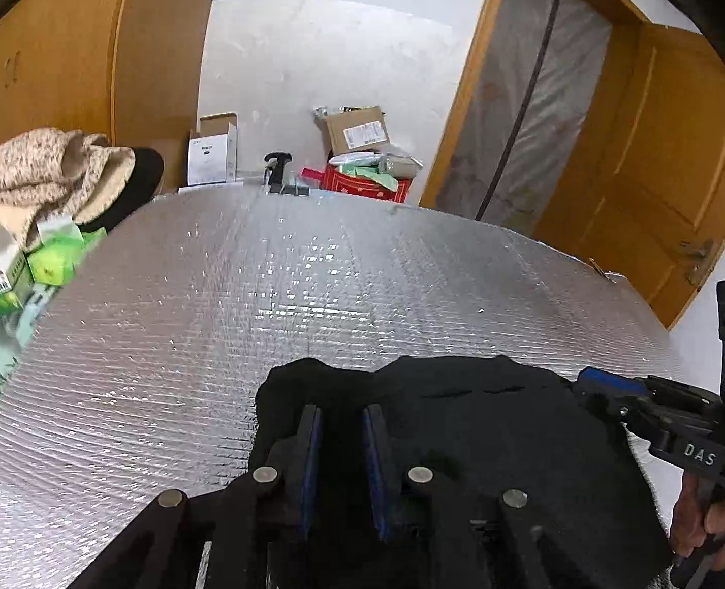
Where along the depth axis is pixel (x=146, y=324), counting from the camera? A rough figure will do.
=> 16 cm
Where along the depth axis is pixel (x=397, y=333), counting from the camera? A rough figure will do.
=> 20 cm
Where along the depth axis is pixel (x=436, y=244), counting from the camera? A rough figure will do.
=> 32 cm
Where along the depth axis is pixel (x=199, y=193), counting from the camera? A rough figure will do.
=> 31 cm
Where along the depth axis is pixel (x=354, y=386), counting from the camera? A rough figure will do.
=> 14 cm
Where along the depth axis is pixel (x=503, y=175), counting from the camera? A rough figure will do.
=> 145 cm
